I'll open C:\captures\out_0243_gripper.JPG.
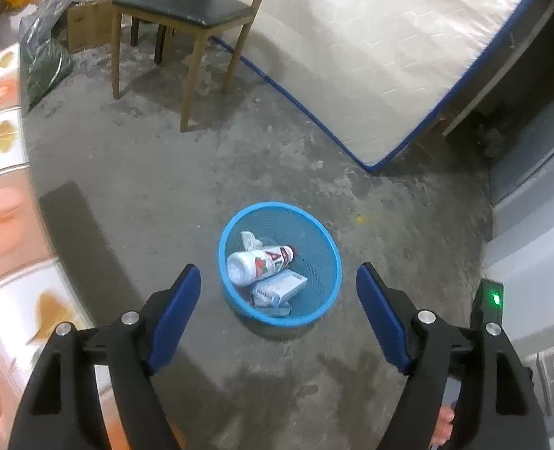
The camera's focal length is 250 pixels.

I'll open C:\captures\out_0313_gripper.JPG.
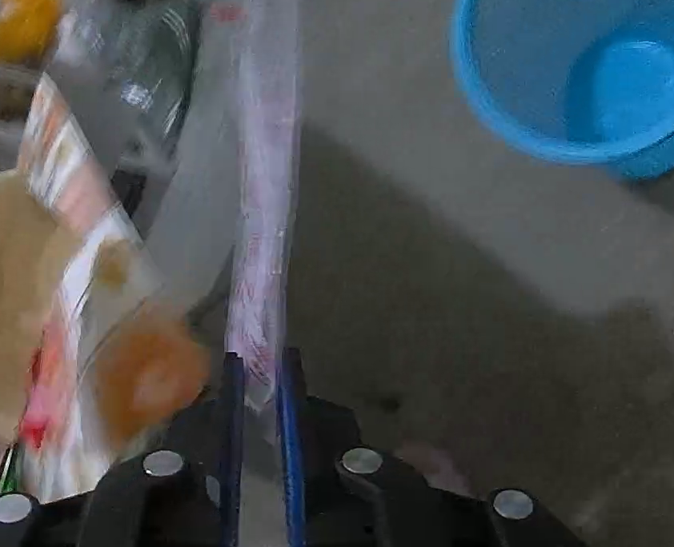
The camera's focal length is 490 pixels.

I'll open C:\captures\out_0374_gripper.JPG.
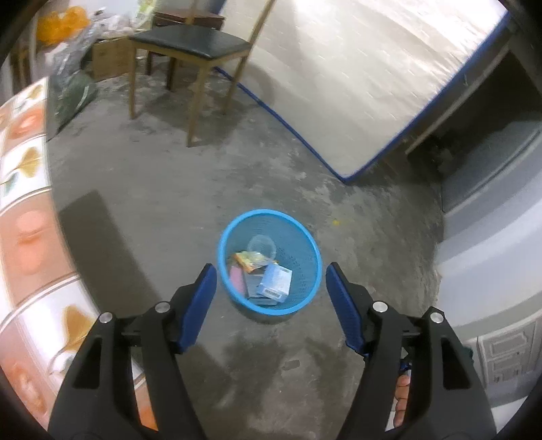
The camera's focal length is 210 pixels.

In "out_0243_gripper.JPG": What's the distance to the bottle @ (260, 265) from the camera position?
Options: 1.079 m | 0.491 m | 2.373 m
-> 0.491 m
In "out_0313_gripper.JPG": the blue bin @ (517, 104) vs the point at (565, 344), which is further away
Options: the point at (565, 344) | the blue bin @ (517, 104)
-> the point at (565, 344)
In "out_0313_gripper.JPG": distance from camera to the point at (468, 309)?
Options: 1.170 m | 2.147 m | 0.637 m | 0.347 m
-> 0.637 m
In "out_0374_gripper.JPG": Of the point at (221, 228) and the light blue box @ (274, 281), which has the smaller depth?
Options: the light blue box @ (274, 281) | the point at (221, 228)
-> the light blue box @ (274, 281)
